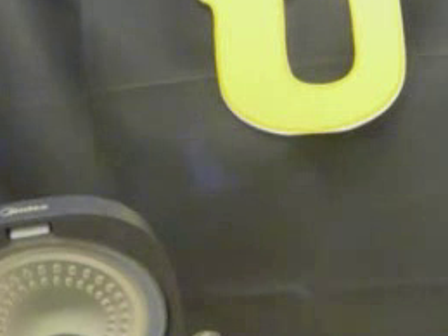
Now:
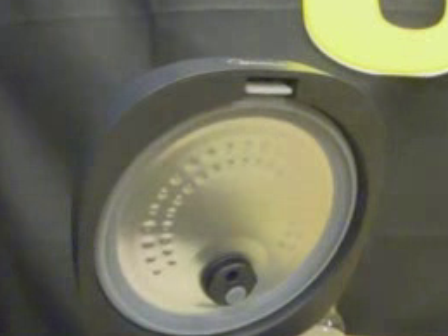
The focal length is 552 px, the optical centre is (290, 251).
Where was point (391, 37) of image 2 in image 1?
[303, 94]
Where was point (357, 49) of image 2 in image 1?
[271, 111]
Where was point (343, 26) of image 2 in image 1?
[255, 90]
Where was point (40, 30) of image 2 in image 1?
[3, 118]
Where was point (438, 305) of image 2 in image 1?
out of view
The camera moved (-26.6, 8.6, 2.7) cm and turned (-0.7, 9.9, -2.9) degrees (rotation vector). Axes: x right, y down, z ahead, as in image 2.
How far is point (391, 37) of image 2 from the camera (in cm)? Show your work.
In image 1: (303, 94)
Lens distortion: too large to triangulate
Depth ≈ 81.0 cm
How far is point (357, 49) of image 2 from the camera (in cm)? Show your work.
In image 1: (271, 111)
Lens distortion: too large to triangulate
Depth ≈ 81.8 cm
